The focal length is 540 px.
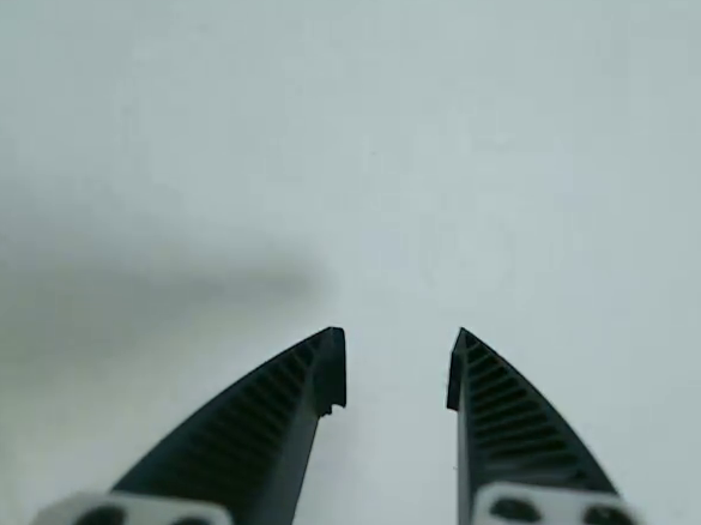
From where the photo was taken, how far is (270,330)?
0.157 metres

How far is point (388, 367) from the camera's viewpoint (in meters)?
0.170

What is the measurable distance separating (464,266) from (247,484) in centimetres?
10.5

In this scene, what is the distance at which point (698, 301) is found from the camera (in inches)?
7.90

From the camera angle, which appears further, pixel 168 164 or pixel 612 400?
pixel 612 400

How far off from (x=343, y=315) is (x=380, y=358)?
0.063ft

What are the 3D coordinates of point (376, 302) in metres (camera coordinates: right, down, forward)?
(0.008, 0.012, 0.164)

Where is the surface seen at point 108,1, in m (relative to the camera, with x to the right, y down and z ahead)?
(-0.057, -0.062, 0.130)

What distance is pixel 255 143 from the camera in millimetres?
145

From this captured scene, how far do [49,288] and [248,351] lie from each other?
5.4 cm

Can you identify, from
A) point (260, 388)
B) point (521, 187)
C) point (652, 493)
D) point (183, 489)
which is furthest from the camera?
point (652, 493)

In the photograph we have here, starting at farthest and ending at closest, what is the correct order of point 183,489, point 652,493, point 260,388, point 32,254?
point 652,493 > point 32,254 > point 260,388 > point 183,489

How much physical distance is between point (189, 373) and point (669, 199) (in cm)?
16.7

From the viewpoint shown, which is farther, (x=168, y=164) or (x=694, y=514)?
(x=694, y=514)

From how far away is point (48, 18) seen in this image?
12.8cm

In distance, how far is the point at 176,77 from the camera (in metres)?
0.137

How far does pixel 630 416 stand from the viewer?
8.01 inches

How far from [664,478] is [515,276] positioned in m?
0.115

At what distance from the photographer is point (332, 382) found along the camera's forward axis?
0.412ft

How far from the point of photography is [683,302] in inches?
7.83

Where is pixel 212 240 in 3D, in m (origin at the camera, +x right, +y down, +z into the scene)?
(-0.037, -0.006, 0.148)

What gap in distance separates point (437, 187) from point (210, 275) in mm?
71

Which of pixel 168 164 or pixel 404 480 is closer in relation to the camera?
pixel 168 164
